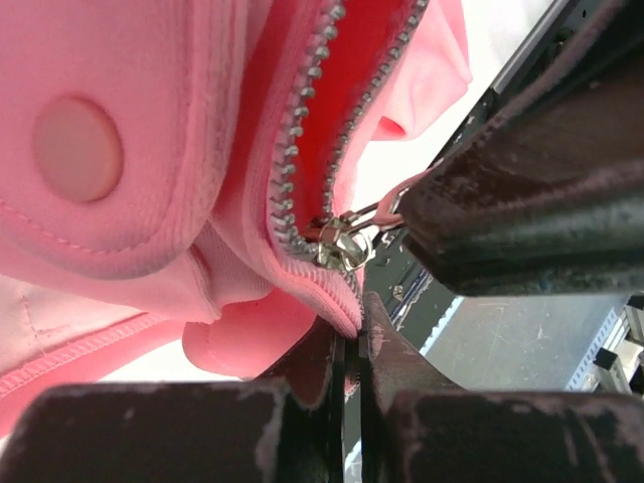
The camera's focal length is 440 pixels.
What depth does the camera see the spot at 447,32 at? 0.262 metres
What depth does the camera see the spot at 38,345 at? 0.208 metres
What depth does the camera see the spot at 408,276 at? 0.346 metres
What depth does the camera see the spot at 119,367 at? 0.234 metres
